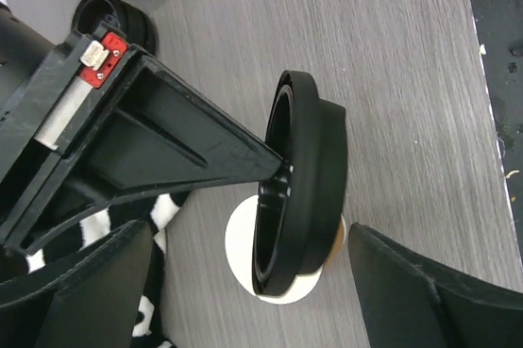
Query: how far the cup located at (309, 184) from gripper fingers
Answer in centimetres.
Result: It measures 5.1 cm.
